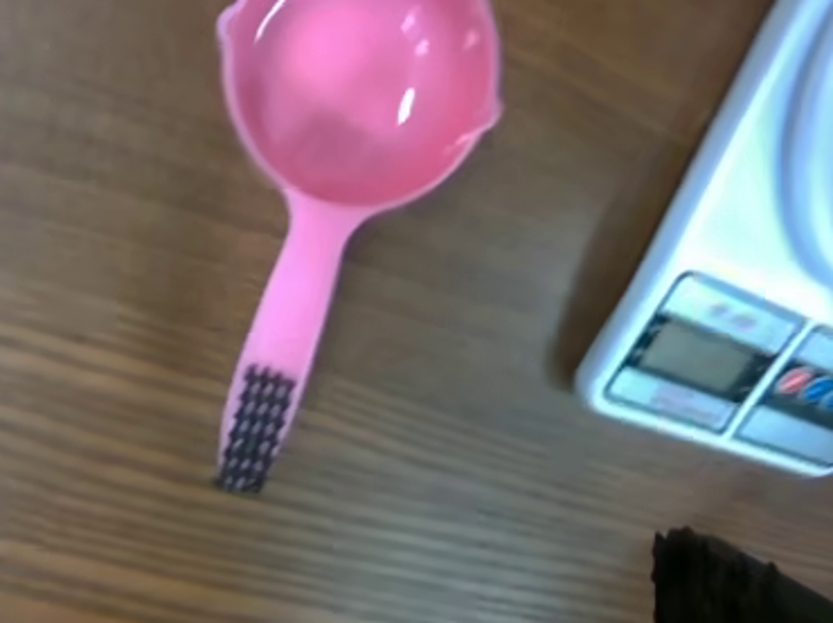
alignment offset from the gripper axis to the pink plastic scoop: Right: 0.3 inches, up: 2.1 inches.
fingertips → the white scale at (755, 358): 9.6 inches.
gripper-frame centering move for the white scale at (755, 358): Right: 6.4 inches, down: 2.7 inches.
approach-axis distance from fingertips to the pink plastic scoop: 6.0 inches.
